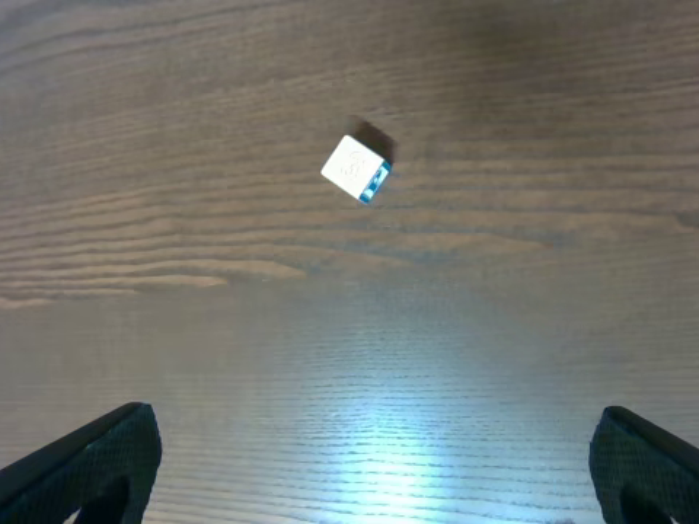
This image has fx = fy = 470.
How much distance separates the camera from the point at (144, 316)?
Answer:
14.6 inches.
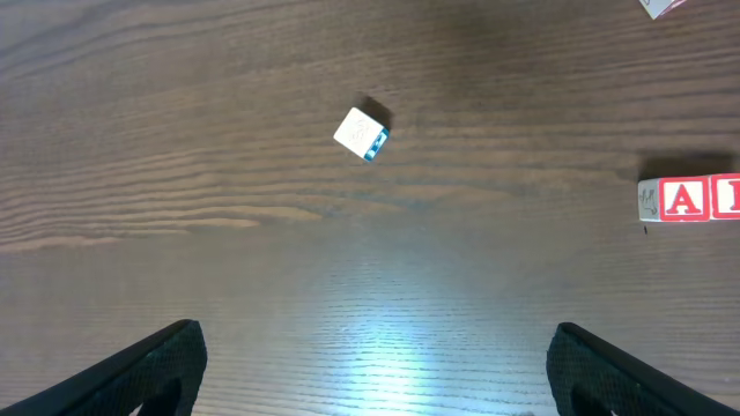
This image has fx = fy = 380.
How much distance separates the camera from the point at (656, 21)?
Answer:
11.1 inches.
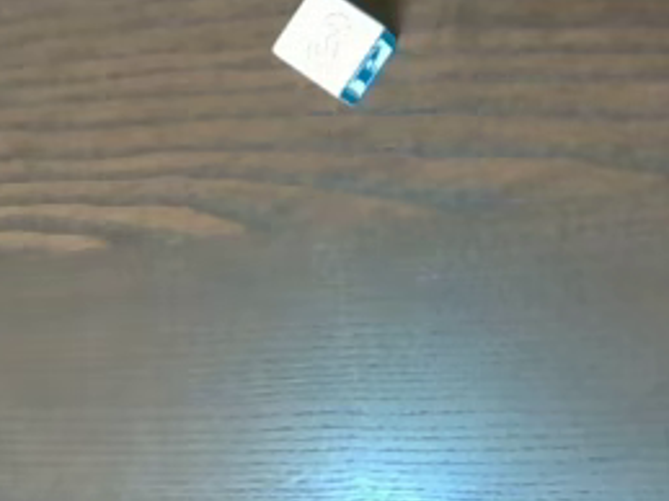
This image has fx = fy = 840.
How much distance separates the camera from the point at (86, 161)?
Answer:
13.9 inches.
